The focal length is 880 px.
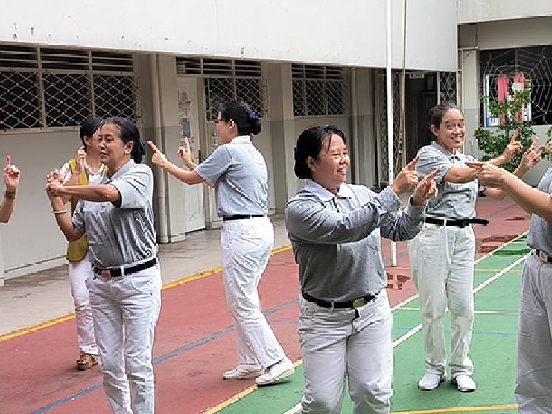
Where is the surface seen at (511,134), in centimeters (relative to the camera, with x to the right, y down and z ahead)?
(497, -153, 1856)

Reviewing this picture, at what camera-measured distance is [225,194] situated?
6.39m

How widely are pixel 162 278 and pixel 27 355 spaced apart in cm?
359

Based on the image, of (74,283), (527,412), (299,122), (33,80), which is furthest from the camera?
(299,122)

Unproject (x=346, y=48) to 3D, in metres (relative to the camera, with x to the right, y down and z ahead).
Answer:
(1.16, -2.61, 14.50)

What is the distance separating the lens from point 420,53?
17571 millimetres

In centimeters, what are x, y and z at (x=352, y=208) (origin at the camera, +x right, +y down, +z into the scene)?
(38, 1, 439)

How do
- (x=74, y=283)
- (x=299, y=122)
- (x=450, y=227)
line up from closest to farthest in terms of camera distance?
(x=450, y=227), (x=74, y=283), (x=299, y=122)

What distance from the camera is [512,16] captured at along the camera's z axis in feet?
63.0

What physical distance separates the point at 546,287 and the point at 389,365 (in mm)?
935

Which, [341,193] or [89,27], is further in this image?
[89,27]

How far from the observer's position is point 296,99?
18022 millimetres

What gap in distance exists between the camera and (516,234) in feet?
44.4

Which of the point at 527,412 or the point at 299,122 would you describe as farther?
the point at 299,122

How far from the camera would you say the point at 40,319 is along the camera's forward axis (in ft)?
29.6

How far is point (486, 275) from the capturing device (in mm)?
10186

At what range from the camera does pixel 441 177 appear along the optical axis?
5.04 m

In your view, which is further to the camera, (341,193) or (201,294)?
(201,294)

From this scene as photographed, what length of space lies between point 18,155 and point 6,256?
4.30 feet

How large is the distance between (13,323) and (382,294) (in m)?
5.47

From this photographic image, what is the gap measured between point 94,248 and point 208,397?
169cm

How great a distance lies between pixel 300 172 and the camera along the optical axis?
4486 mm

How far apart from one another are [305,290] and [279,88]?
1269 centimetres
